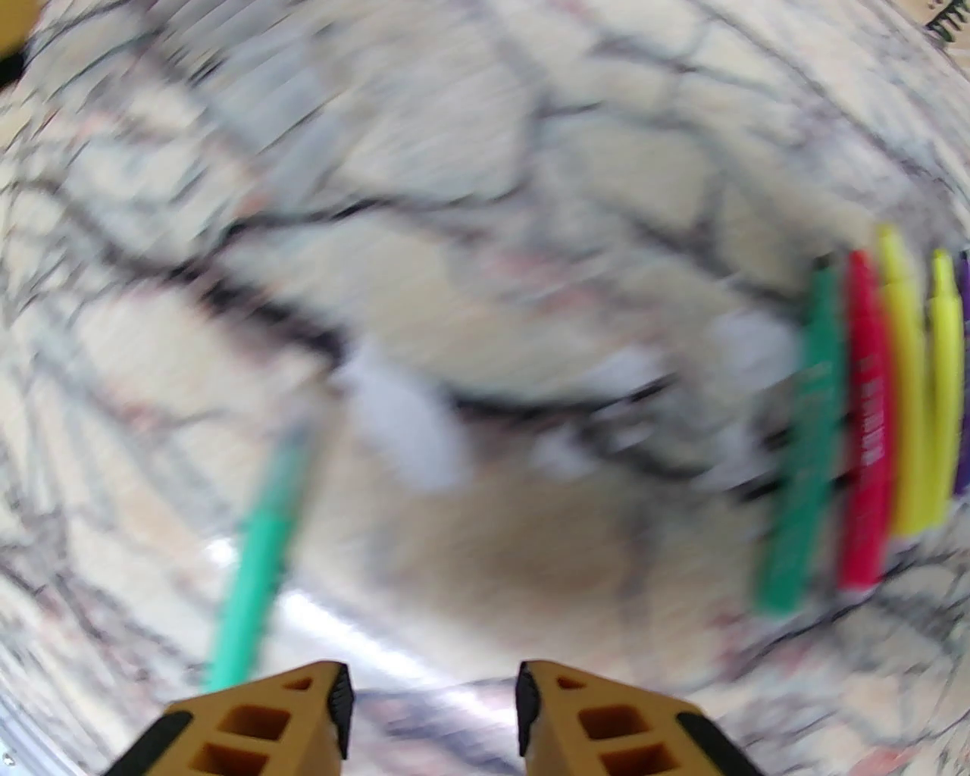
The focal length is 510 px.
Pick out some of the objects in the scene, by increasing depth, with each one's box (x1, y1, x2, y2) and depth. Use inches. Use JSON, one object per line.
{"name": "green marker", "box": [756, 258, 846, 616], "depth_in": 4.7}
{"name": "green marker", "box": [205, 421, 314, 692], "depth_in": 5.6}

